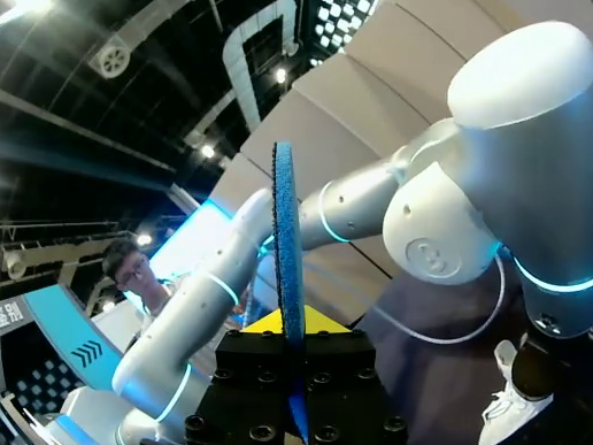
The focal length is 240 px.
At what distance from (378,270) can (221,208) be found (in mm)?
1405

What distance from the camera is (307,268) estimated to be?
2.003 meters

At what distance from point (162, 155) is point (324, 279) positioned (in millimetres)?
5528

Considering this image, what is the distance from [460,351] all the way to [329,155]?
1.636 meters

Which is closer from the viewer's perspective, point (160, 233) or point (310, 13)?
point (310, 13)

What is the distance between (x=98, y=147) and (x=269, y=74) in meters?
4.656

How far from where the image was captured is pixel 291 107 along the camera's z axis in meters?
1.775

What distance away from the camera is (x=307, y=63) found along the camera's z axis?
523.3 centimetres

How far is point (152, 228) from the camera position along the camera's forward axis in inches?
242.69

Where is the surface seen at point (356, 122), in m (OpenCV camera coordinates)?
(0.477, -0.788, 1.759)

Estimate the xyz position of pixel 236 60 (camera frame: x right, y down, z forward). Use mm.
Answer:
(-1429, -3817, 4665)

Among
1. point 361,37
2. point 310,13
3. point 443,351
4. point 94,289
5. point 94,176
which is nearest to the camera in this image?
point 443,351

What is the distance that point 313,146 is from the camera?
1.820 m

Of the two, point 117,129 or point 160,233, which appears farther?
point 160,233

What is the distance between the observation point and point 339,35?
14.212 feet

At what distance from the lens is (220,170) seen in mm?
6624

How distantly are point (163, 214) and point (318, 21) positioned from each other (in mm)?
6574

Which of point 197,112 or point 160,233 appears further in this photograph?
point 160,233

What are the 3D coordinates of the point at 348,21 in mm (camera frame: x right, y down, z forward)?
(1184, -4544, 3985)

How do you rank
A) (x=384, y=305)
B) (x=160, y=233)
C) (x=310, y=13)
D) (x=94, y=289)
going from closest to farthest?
1. (x=384, y=305)
2. (x=310, y=13)
3. (x=94, y=289)
4. (x=160, y=233)

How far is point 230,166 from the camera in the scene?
76.46 inches

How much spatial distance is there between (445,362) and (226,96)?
21.617 ft

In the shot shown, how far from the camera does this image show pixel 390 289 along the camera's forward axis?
88.0 centimetres
